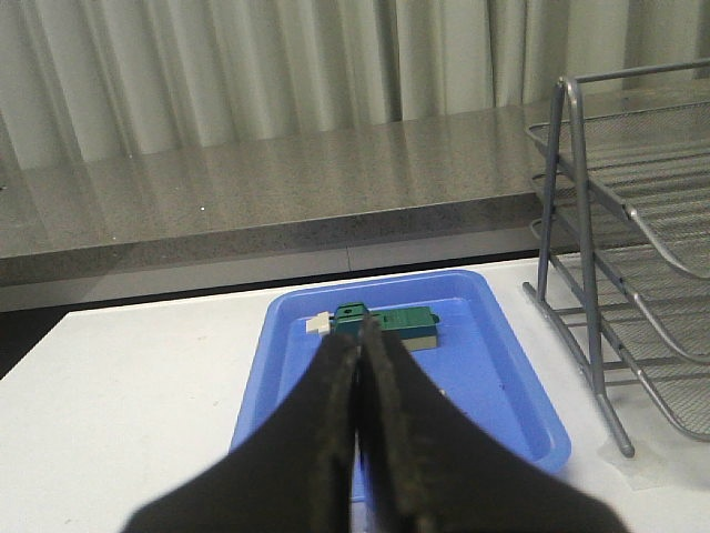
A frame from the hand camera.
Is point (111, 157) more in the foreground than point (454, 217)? nope
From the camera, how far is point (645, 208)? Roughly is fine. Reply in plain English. The image puts point (645, 208) at a depth of 48cm.
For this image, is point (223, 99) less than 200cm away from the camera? yep
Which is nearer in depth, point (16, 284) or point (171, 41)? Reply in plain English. Between point (16, 284) and point (171, 41), the lens is nearest to point (16, 284).
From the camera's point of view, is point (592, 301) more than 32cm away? yep
